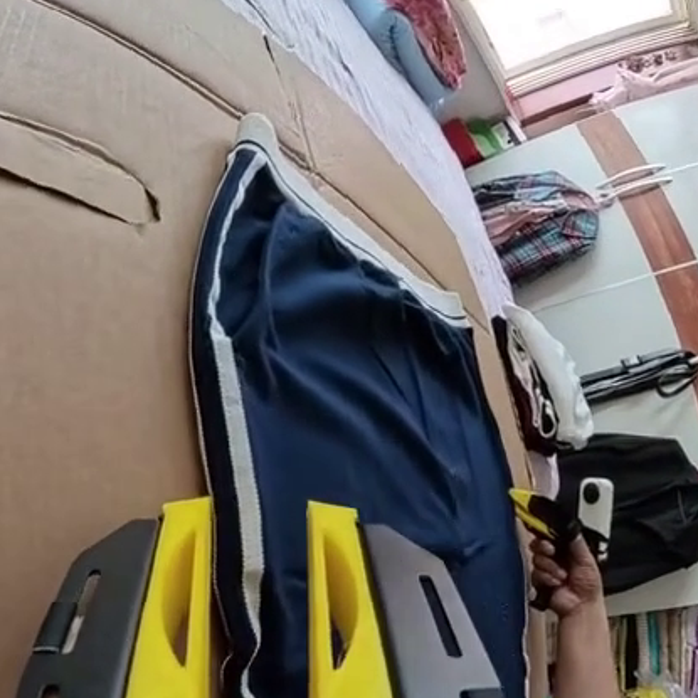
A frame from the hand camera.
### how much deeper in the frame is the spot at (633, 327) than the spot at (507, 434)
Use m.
1.62 metres

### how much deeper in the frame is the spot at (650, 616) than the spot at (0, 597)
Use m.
1.99 metres

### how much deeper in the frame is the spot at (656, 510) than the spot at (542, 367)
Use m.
0.73 metres

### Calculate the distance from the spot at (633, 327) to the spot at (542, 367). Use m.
1.69 metres

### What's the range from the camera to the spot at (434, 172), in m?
1.75 metres

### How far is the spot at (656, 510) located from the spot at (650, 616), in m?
0.64 metres

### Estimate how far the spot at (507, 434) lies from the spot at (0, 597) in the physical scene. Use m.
1.02 metres

